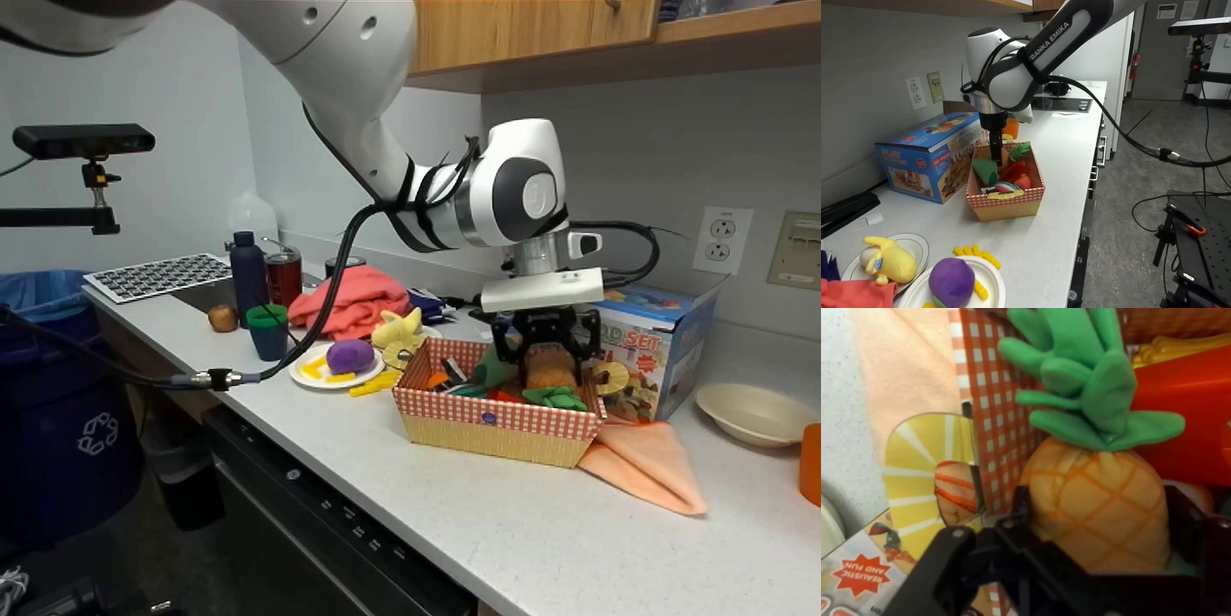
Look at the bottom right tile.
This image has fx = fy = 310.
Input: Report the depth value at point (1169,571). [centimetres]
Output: about 14.5 centimetres
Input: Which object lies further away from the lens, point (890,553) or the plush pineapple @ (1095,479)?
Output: point (890,553)
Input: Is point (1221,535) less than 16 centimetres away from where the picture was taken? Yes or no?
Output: yes
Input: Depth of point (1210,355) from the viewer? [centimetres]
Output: about 14.1 centimetres
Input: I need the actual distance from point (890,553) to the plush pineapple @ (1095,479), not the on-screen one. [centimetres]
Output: about 14.3 centimetres
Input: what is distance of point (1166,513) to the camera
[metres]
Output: about 0.145 metres
